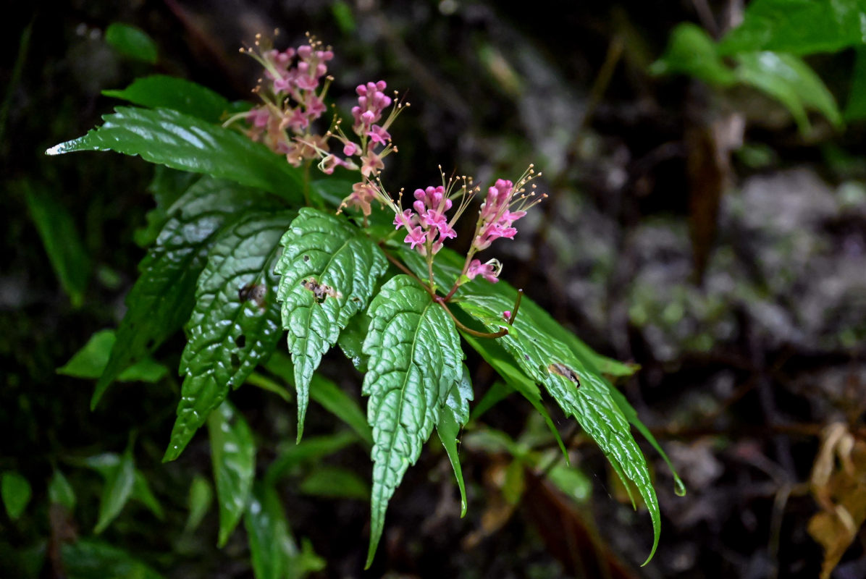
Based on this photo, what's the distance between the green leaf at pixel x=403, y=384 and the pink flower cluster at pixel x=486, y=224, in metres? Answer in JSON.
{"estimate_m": 0.059}
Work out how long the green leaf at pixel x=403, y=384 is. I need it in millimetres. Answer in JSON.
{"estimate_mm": 74}
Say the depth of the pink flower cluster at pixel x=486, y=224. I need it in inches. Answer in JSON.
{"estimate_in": 7.8}
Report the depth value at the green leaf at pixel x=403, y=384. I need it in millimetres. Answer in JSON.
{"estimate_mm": 167}
